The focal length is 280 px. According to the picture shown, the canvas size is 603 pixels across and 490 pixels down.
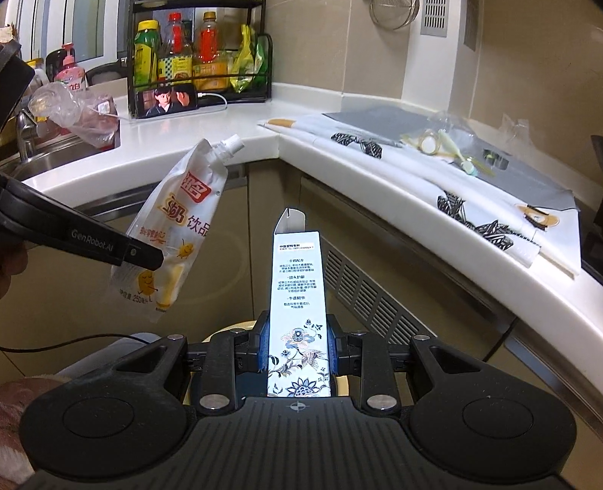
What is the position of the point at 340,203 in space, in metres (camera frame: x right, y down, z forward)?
(0.052, -0.056, 0.375)

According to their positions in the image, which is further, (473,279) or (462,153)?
(462,153)

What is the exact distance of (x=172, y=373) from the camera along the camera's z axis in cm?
6.7

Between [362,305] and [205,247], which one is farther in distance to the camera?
[205,247]

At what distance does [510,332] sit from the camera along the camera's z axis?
0.20 metres

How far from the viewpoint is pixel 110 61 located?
63.4 cm

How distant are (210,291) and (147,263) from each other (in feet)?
1.10

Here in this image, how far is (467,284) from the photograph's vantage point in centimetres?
24.2

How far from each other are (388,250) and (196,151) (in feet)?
0.77

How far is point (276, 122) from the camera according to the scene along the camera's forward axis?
0.43 meters

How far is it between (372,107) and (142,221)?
24.28 inches

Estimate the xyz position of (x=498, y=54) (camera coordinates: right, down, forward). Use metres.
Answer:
(0.540, -0.523, 0.500)

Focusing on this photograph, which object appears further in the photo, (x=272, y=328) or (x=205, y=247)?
(x=205, y=247)

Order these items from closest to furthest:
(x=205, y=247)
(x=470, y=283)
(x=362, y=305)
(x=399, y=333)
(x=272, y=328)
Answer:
1. (x=272, y=328)
2. (x=470, y=283)
3. (x=399, y=333)
4. (x=362, y=305)
5. (x=205, y=247)

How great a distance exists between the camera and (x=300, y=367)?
10.6cm

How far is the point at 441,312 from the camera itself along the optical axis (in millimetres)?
278

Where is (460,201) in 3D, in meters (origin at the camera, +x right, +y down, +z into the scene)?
(0.144, -0.040, 0.228)

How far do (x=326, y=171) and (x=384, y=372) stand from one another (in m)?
0.30

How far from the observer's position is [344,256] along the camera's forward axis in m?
0.40

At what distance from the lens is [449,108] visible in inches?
23.33

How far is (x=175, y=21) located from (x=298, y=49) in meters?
0.35

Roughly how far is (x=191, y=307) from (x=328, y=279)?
0.863 feet

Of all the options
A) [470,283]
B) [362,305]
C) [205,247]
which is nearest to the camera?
[470,283]
